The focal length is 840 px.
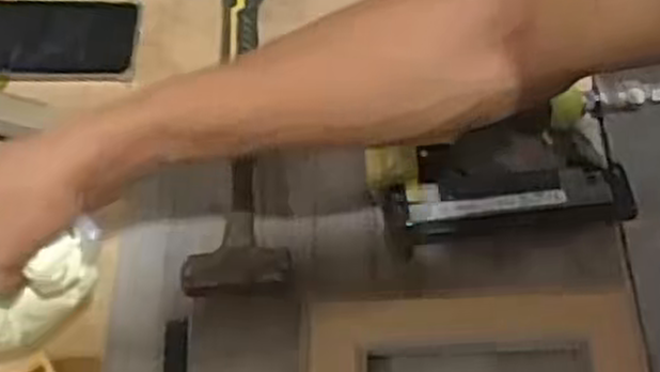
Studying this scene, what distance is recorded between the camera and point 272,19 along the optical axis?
0.732 meters

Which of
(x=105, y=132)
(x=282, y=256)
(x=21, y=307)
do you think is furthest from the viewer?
(x=282, y=256)

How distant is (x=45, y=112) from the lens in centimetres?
66.6

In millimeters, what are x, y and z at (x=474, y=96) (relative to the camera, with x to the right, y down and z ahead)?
(76, -47, 436)

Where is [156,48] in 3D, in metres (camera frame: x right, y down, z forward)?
(-0.145, -0.115, 0.708)

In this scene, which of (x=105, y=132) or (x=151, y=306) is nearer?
(x=105, y=132)

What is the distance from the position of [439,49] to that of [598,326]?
257 mm

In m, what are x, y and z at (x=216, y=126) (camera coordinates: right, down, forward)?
(-0.061, -0.032, 0.454)

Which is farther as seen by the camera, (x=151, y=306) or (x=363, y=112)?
(x=151, y=306)

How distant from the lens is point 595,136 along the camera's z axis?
644 mm

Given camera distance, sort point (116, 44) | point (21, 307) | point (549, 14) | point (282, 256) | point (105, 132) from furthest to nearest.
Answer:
1. point (116, 44)
2. point (282, 256)
3. point (21, 307)
4. point (105, 132)
5. point (549, 14)

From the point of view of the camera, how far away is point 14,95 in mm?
692

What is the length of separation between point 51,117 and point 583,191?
408 mm

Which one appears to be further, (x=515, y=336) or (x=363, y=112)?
(x=515, y=336)

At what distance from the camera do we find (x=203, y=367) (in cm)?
58.6

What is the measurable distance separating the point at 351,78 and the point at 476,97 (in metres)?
0.067

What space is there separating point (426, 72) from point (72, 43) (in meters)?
0.380

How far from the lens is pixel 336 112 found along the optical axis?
44.9 cm

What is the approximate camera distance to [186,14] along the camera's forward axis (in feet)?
2.384

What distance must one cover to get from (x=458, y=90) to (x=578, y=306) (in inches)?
8.76

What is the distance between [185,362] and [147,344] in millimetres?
30

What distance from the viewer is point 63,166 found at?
451 mm

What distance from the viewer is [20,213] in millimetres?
462
